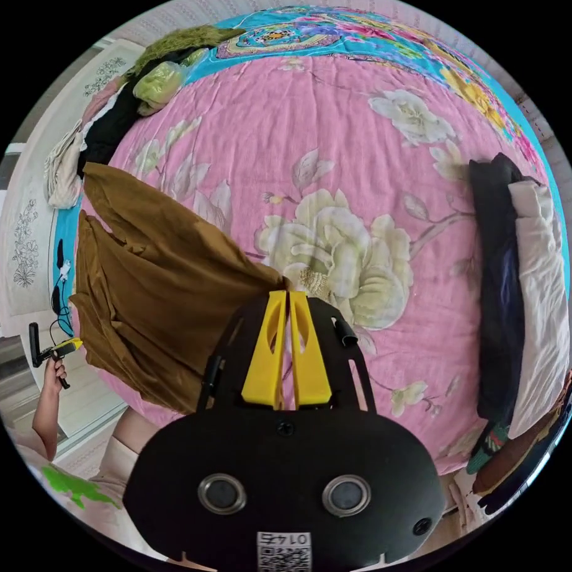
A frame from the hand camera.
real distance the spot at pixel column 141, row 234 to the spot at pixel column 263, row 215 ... 231 mm.
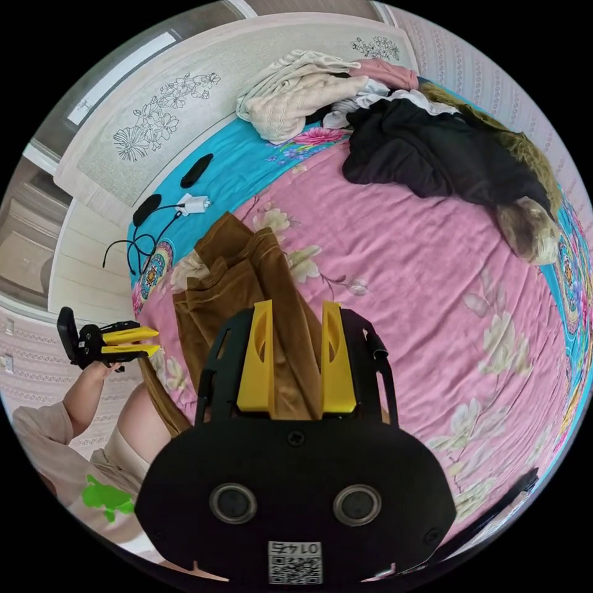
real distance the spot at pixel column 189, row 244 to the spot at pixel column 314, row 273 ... 334 mm.
